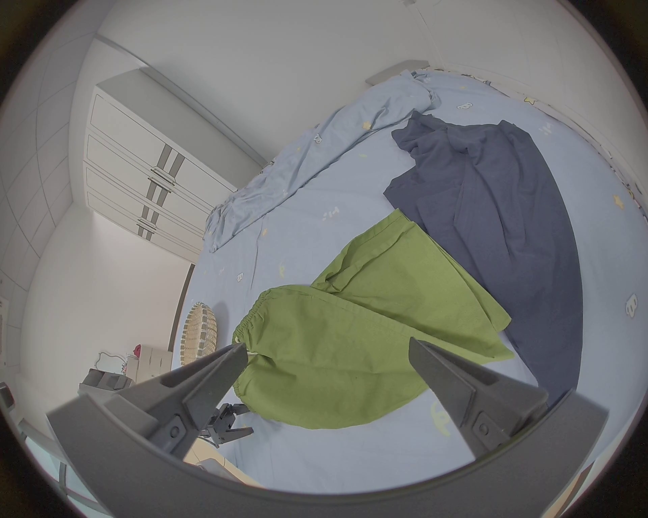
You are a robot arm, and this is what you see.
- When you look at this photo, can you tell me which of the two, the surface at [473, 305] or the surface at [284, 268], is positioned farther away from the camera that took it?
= surface at [284, 268]
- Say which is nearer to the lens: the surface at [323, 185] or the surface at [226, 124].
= surface at [323, 185]
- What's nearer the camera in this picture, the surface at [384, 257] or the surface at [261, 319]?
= surface at [384, 257]
